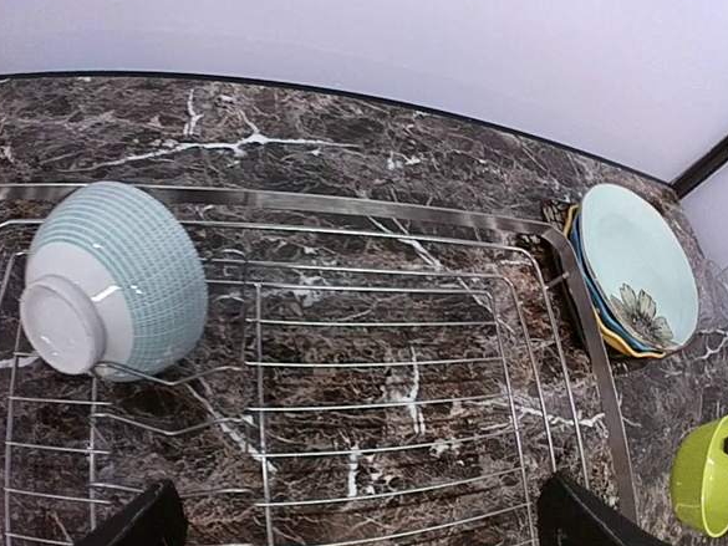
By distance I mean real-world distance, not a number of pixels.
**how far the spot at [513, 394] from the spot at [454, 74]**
14.7 in

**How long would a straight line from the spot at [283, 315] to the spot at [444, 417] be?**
5.8 in

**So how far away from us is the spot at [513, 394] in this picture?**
13.5 in

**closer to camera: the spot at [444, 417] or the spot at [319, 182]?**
The spot at [444, 417]

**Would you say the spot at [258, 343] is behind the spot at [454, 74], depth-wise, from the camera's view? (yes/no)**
No

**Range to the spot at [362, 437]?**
11.4 in

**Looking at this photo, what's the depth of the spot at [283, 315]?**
12.4 in

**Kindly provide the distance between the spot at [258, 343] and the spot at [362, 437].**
4.0 in

